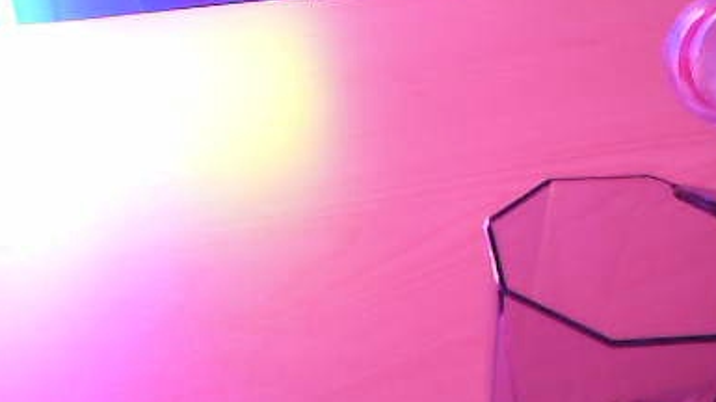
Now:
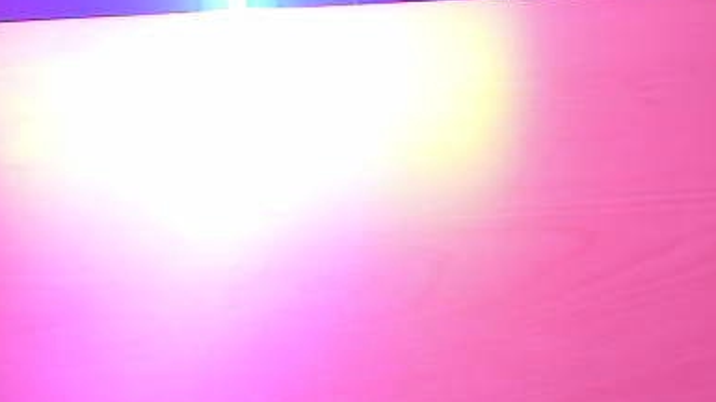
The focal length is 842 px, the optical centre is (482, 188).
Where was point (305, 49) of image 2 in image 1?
[54, 67]
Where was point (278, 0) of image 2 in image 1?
[54, 14]
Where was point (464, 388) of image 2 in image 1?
out of view
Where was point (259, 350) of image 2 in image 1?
out of view
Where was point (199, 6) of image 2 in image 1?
out of view
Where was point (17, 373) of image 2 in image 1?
out of view
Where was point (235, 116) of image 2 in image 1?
out of view
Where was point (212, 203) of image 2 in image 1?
out of view
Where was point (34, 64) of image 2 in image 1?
out of view
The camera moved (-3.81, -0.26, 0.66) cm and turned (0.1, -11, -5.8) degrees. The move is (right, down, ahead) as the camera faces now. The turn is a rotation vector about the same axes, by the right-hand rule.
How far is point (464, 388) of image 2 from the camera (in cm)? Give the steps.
Same point in image 1: out of view, so can't triangulate
Estimated depth ≈ 32.0 cm
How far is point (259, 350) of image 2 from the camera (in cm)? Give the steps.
Same point in image 1: out of view, so can't triangulate
Estimated depth ≈ 33.7 cm
